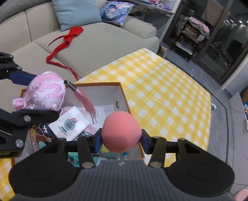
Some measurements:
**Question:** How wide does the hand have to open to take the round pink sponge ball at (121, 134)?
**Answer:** approx. 0.046 metres

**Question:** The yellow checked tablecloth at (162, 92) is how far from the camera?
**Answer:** approx. 0.504 metres

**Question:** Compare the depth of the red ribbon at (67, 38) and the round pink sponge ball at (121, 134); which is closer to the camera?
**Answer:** the round pink sponge ball

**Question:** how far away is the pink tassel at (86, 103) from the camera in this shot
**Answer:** approx. 0.157 metres

